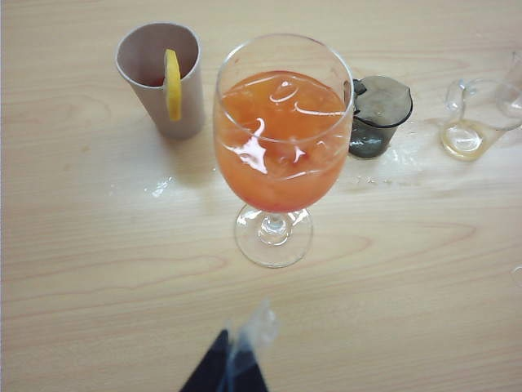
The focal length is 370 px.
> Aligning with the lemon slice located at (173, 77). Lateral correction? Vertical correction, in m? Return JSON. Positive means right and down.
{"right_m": -0.063, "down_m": -0.023}
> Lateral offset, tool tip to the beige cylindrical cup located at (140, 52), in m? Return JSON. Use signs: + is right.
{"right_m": -0.111}
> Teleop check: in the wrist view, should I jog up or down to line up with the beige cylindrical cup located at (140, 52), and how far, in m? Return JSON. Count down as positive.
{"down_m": -0.029}
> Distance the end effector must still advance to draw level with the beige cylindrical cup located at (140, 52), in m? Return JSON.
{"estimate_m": 0.299}
